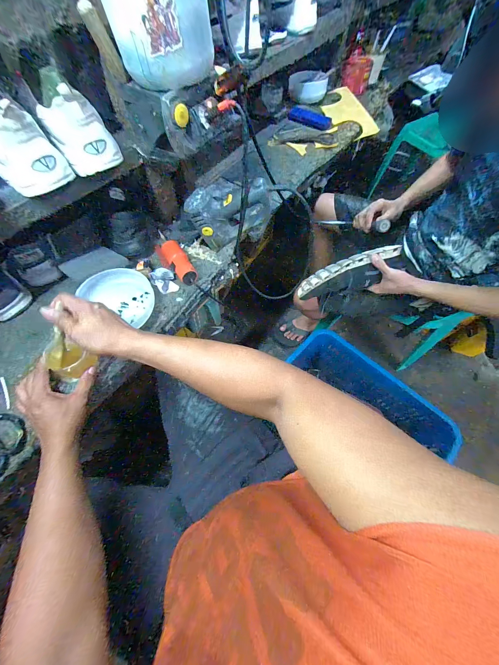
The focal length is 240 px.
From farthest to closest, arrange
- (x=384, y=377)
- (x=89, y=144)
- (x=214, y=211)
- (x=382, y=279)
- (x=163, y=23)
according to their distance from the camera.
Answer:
(x=384, y=377), (x=382, y=279), (x=214, y=211), (x=89, y=144), (x=163, y=23)

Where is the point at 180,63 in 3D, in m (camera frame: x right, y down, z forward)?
(-0.104, -0.405, 0.368)

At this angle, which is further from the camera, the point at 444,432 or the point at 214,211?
the point at 444,432

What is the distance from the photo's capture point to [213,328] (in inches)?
41.41

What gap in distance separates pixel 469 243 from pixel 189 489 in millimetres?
822

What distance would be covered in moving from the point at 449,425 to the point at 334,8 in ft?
4.609

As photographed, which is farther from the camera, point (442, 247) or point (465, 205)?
point (442, 247)

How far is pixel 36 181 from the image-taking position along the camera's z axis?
0.380 metres

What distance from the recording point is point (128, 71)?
0.390 metres

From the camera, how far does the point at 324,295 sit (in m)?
0.700

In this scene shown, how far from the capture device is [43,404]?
14.89 inches

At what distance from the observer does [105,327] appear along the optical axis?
343 mm

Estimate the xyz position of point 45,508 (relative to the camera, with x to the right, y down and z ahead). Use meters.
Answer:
(-0.267, 0.230, 0.320)

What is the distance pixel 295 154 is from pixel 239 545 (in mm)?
1013

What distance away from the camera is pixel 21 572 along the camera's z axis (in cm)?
27.8

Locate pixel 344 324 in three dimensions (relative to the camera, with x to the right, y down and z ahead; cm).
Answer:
(31.5, -2.5, 81.5)

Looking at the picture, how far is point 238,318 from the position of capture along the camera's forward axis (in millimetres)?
1089

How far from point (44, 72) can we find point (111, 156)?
0.384 feet

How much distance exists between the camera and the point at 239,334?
43.29 inches

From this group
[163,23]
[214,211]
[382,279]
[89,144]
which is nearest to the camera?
[163,23]

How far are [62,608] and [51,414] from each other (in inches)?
9.08

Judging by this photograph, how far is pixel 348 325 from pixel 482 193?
432 mm
